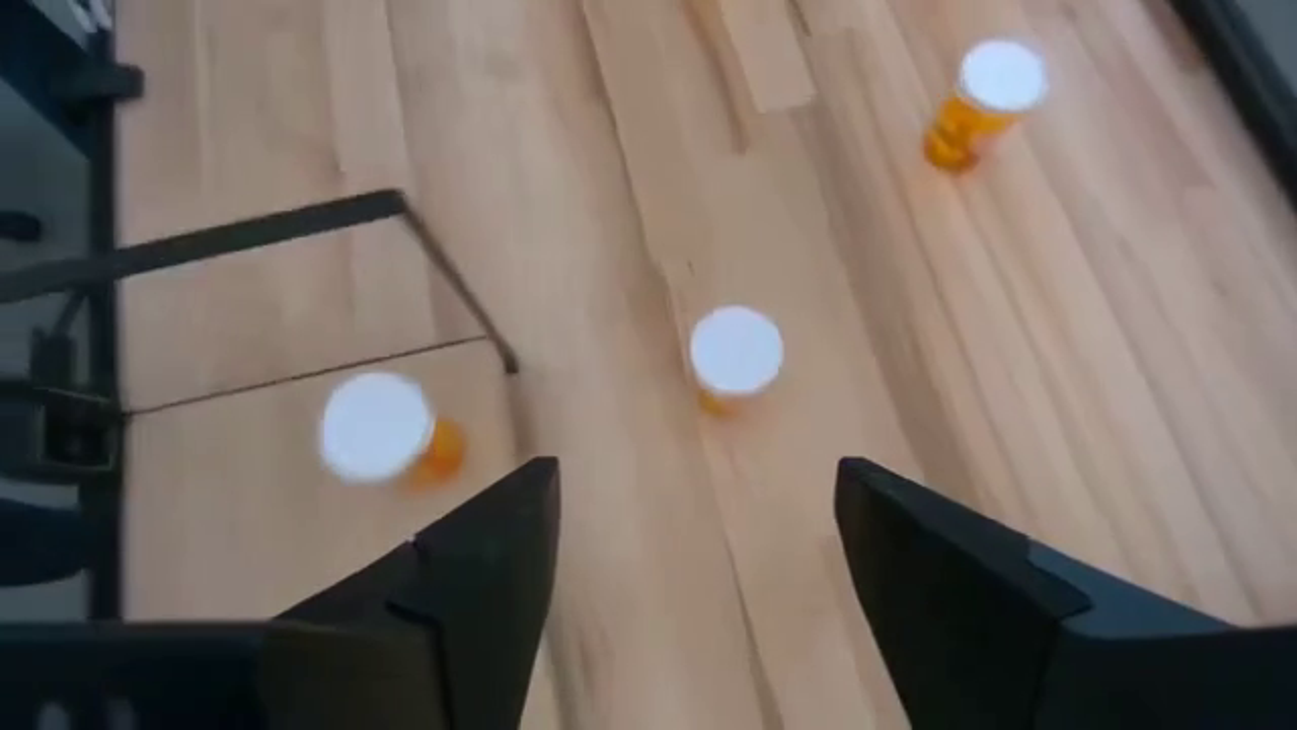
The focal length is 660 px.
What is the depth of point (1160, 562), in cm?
35.0
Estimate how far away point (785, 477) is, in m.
0.37
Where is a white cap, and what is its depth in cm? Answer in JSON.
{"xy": [379, 418], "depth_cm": 26.9}
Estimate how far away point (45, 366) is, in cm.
36.5
